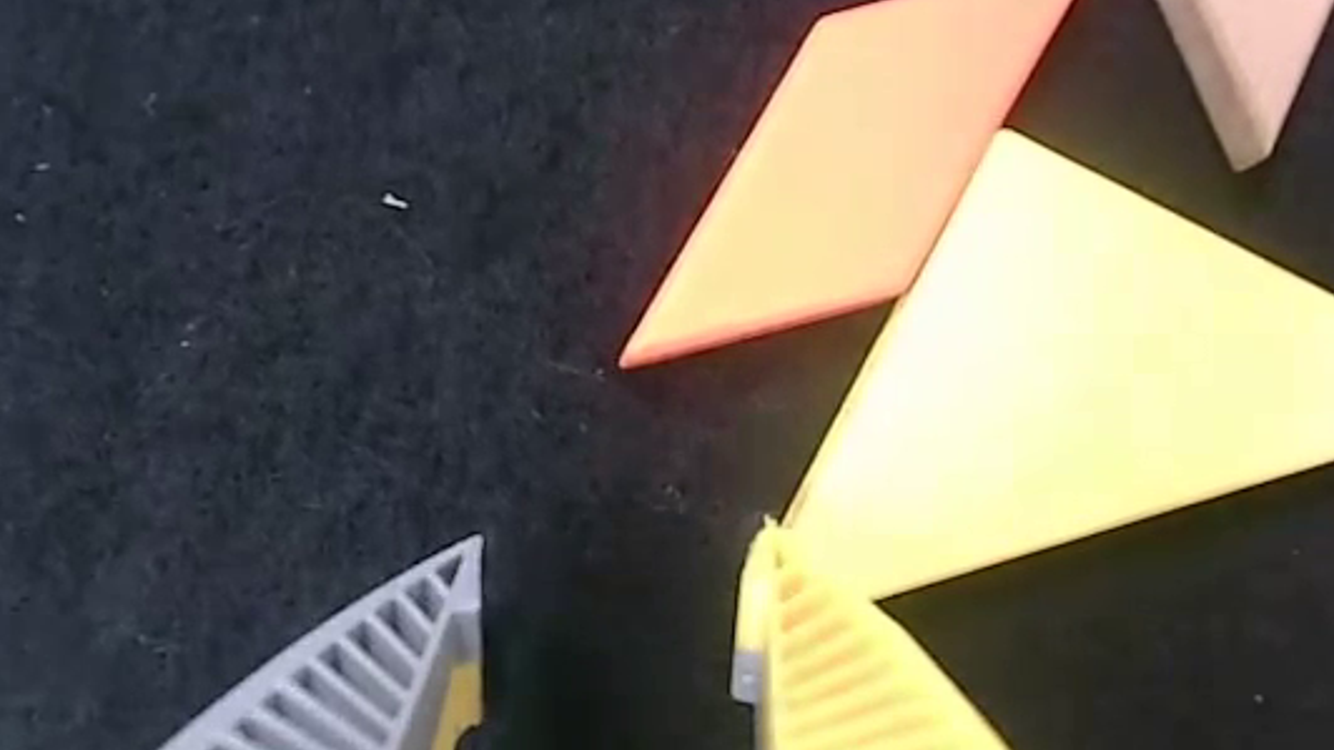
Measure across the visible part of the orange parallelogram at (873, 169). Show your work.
True size ~ 2.6 cm
Edge pixels: (766, 107), (948, 213)
Size in pixels = sqrt((948 - 766)**2 + (213 - 107)**2) = 211 px
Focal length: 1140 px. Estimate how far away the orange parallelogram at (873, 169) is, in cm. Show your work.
Distance from the camera = focal length * true size / size in pixels = 1140 * 2.6 / 211 = 14.0 cm
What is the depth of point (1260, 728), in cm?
13.6
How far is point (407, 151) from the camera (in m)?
0.145
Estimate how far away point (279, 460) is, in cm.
14.1
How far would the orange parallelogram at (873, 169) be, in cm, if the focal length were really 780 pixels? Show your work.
Distance from the camera = focal length * true size / size in pixels = 780 * 2.6 / 211 = 9.6 cm
